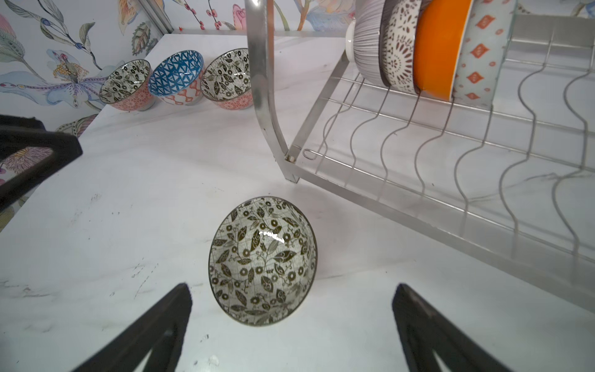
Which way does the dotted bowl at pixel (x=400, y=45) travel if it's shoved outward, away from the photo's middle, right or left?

Right

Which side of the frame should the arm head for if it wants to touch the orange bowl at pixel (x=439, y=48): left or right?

Right

